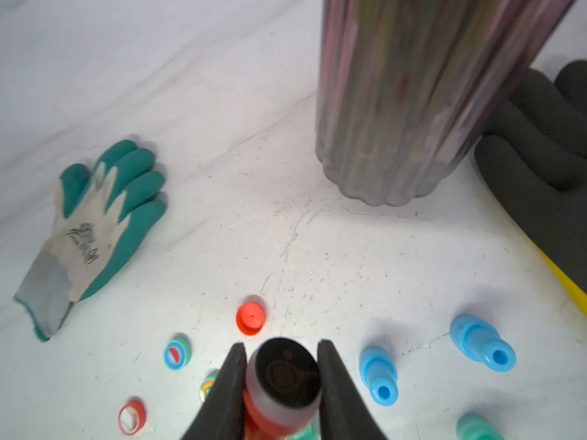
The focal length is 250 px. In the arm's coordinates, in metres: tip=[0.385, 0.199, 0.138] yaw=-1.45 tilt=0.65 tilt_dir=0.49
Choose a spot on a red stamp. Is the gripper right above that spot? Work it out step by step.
Red stamp: pixel (283, 396)
Where the gripper would land: (281, 355)
Gap right in the picture ≈ 0.007 m
Gap up in the picture ≈ -0.002 m
Picture right, in the arm's axes = (cos(yaw), sin(yaw)) = (cos(-1.45), sin(-1.45)) = (0.121, -0.993)
Picture up, in the arm's axes = (-sin(yaw), cos(yaw)) = (0.993, 0.121)
Move = gap right * picture right + gap up * picture up = 0.007 * (0.121, -0.993) + (-0.002) * (0.993, 0.121) = (-0.001, -0.007) m
Goal = tip + move = (0.385, 0.199) + (-0.001, -0.007) = (0.384, 0.192) m
Distance to move = sqrt((-0.001)^2 + (-0.007)^2) = 0.007 m
Lined up (within 0.02 m)? 0.007 < 0.02, so yes
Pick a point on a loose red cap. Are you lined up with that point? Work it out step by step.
Loose red cap: pixel (250, 318)
Where the gripper would land: (281, 355)
Gap right in the picture ≈ -0.062 m
Gap up in the picture ≈ -0.020 m, ignoring height (the point only appears above the landing spot because of the viewpoint)
Picture right, in the arm's axes = (cos(yaw), sin(yaw)) = (cos(-1.45), sin(-1.45)) = (0.121, -0.993)
Picture up, in the arm's axes = (-sin(yaw), cos(yaw)) = (0.993, 0.121)
Move = gap right * picture right + gap up * picture up = -0.062 * (0.121, -0.993) + (-0.020) * (0.993, 0.121) = (-0.027, 0.059) m
Goal = tip + move = (0.385, 0.199) + (-0.027, 0.059) = (0.358, 0.258) m
Distance to move = sqrt((-0.027)^2 + 0.059^2) = 0.065 m
Lined up (within 0.02 m)? 0.065 >= 0.02, so no
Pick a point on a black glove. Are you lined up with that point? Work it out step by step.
Black glove: pixel (561, 172)
Where the gripper would land: (281, 355)
Gap right in the picture ≈ 0.161 m
Gap up in the picture ≈ 0.087 m
Picture right, in the arm's axes = (cos(yaw), sin(yaw)) = (cos(-1.45), sin(-1.45)) = (0.121, -0.993)
Picture up, in the arm's axes = (-sin(yaw), cos(yaw)) = (0.993, 0.121)
Move = gap right * picture right + gap up * picture up = 0.161 * (0.121, -0.993) + 0.087 * (0.993, 0.121) = (0.106, -0.149) m
Goal = tip + move = (0.385, 0.199) + (0.106, -0.149) = (0.491, 0.050) m
Distance to move = sqrt(0.106^2 + (-0.149)^2) = 0.183 m
Lined up (within 0.02 m)? 0.183 >= 0.02, so no
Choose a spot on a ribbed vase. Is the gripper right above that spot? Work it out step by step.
Ribbed vase: pixel (408, 114)
Where the gripper would land: (281, 355)
Gap right in the picture ≈ 0.049 m
Gap up in the picture ≈ 0.085 m
Picture right, in the arm's axes = (cos(yaw), sin(yaw)) = (cos(-1.45), sin(-1.45)) = (0.121, -0.993)
Picture up, in the arm's axes = (-sin(yaw), cos(yaw)) = (0.993, 0.121)
Move = gap right * picture right + gap up * picture up = 0.049 * (0.121, -0.993) + 0.085 * (0.993, 0.121) = (0.090, -0.038) m
Goal = tip + move = (0.385, 0.199) + (0.090, -0.038) = (0.475, 0.161) m
Distance to move = sqrt(0.090^2 + (-0.038)^2) = 0.098 m
Lined up (within 0.02 m)? 0.098 >= 0.02, so no
